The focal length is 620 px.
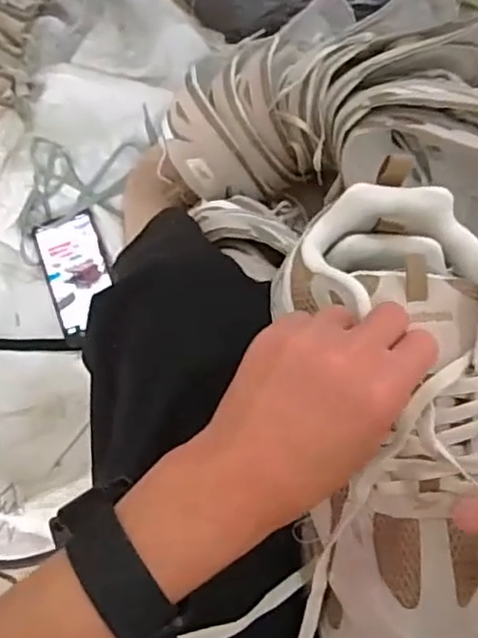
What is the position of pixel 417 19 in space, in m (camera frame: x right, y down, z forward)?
(0.205, -0.343, 0.706)

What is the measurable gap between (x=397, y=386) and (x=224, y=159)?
495 mm

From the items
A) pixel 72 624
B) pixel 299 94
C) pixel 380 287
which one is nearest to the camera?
pixel 72 624

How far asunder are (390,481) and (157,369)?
0.463 ft

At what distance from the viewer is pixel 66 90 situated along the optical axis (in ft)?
2.601

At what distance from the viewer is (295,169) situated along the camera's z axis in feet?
2.317

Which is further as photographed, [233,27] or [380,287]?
[233,27]

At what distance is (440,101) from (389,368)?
36.5 cm

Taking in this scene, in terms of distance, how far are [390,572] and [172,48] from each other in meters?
0.712

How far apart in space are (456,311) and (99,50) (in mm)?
672

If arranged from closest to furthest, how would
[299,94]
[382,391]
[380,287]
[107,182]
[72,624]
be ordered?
[72,624] → [382,391] → [380,287] → [299,94] → [107,182]

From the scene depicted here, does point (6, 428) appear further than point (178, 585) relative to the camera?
Yes

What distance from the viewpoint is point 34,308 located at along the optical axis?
770mm

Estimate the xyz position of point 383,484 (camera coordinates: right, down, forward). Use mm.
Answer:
(75, 86, 319)

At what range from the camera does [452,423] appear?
1.039 ft

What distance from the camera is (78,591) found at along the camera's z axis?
0.723 ft

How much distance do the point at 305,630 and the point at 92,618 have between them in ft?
0.569

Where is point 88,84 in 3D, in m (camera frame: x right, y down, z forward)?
(-0.192, -0.300, 0.795)

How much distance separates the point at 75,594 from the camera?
0.219m

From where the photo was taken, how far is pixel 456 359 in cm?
31.2

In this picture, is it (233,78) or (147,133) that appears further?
(147,133)

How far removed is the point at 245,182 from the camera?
2.346ft

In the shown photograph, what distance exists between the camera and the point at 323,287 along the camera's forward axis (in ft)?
1.062
